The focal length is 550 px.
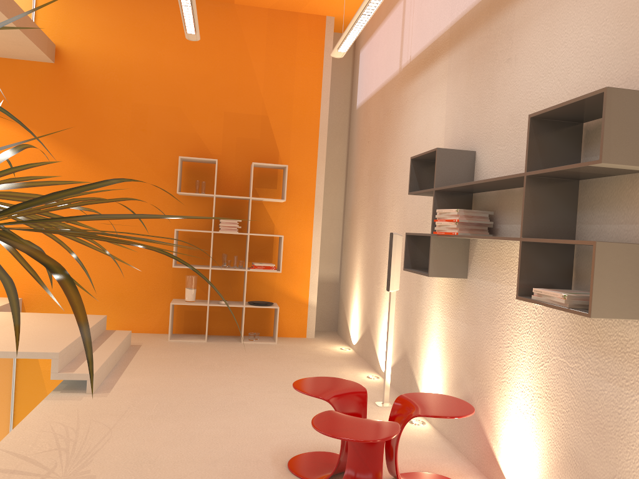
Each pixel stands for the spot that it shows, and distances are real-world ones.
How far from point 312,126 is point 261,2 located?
151 centimetres

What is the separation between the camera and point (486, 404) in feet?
10.1

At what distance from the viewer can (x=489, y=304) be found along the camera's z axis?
3123 mm

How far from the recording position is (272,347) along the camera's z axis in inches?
236

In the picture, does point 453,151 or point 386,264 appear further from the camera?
point 386,264

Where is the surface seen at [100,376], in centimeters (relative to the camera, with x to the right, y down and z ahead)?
(-168, 105, 425)

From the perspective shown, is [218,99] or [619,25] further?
[218,99]

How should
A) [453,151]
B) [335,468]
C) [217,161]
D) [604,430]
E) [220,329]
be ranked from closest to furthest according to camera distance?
1. [604,430]
2. [335,468]
3. [453,151]
4. [217,161]
5. [220,329]

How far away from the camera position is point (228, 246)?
6455 mm

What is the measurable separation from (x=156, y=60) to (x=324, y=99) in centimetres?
197

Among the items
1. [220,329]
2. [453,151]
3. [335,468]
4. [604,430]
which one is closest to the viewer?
[604,430]

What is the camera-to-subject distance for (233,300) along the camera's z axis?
6.48m

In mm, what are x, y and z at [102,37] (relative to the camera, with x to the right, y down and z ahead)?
(-2413, -2246, 6157)

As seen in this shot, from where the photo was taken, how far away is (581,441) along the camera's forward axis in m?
2.28

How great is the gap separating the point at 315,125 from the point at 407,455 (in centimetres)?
428

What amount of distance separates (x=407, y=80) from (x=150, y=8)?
10.7 ft

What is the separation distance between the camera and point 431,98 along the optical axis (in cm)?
422

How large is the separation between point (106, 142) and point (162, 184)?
0.76 meters

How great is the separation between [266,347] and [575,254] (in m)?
4.13

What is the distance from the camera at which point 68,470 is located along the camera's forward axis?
2.81 meters

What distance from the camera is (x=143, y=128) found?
6256mm

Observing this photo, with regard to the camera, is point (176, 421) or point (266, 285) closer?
point (176, 421)

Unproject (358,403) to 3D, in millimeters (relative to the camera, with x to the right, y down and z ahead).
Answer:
(207, 871, 2941)
